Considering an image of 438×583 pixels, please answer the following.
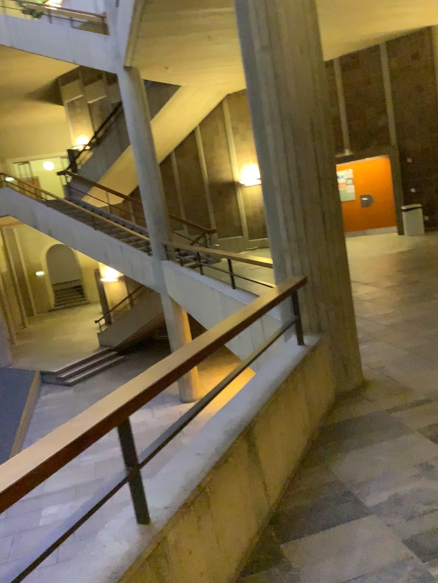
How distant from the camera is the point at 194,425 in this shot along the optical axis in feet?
7.32

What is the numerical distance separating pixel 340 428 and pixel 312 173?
1.64m

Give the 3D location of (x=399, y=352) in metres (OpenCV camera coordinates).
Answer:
(1.52, 0.57, 4.08)

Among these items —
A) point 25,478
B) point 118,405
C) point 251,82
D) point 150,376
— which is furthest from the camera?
point 251,82

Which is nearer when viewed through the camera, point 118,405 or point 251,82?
point 118,405

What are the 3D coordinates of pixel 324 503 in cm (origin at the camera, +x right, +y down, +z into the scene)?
(50, 104, 230)

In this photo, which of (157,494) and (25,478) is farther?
(157,494)

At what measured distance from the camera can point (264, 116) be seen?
3.19 metres

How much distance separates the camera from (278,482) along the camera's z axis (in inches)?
96.3

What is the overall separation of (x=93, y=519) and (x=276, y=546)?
91 cm

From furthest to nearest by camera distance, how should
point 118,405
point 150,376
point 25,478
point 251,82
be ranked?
1. point 251,82
2. point 150,376
3. point 118,405
4. point 25,478

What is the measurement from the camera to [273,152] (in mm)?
3219

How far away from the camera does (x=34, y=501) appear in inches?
49.8

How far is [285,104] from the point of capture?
123 inches

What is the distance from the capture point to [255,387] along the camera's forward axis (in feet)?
8.51

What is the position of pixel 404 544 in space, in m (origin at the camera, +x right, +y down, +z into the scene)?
(0.75, 1.05, 1.96)

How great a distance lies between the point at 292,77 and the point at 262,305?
154 cm

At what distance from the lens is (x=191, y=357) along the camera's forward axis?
1.93 meters

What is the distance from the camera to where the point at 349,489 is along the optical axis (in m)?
2.37

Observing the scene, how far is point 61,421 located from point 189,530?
36.5 inches

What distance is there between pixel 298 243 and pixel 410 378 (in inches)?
52.3

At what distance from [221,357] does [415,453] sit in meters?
1.21

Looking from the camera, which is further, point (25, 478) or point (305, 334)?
point (305, 334)
